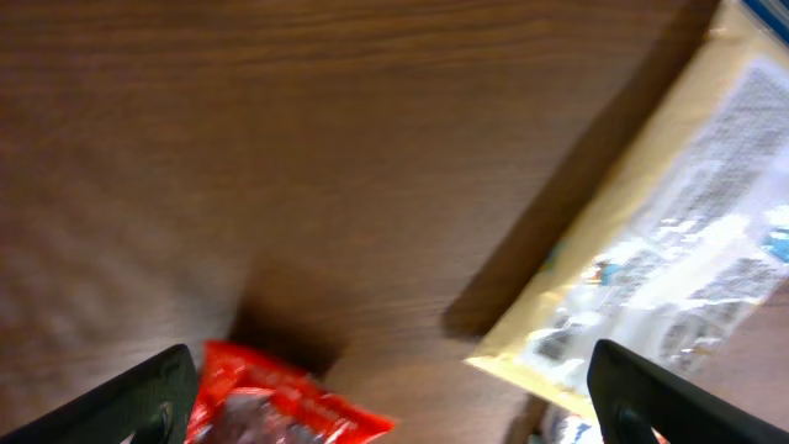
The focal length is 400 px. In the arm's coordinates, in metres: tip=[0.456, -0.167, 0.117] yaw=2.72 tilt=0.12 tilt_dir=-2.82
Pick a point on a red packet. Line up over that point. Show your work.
Red packet: at (277, 401)
Spot straight below the gripper: (374, 201)
Offset right in the image ~ -0.052 m
Offset up in the image ~ -0.097 m
Image right, in the arm's axes = (cos(yaw), sin(yaw)) = (cos(2.72), sin(2.72)) = (-0.912, 0.409)
Image up, in the arm's axes = (-sin(yaw), cos(yaw)) = (-0.409, -0.912)
Move = offset right * image right + offset up * image up = -0.052 * (-0.912, 0.409) + (-0.097) * (-0.409, -0.912) = (0.087, 0.067) m
Goal = tip + move = (0.456, -0.167) + (0.087, 0.067) = (0.543, -0.100) m
Length of the move = sqrt(0.087**2 + 0.067**2) = 0.110 m
Lined up before the move (within 0.02 m)? 0.110 >= 0.02, so no
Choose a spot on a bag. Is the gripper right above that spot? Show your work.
Bag: at (667, 258)
Spot straight below the gripper: (374, 201)
Offset right in the image ~ 0.148 m
Offset up in the image ~ -0.024 m
Image right, in the arm's axes = (cos(yaw), sin(yaw)) = (cos(2.72), sin(2.72)) = (-0.912, 0.409)
Image up, in the arm's axes = (-sin(yaw), cos(yaw)) = (-0.409, -0.912)
Move = offset right * image right + offset up * image up = 0.148 * (-0.912, 0.409) + (-0.024) * (-0.409, -0.912) = (-0.125, 0.082) m
Goal = tip + move = (0.456, -0.167) + (-0.125, 0.082) = (0.331, -0.085) m
Length of the move = sqrt((-0.125)**2 + 0.082**2) = 0.149 m
Lined up (within 0.02 m)? 0.149 >= 0.02, so no
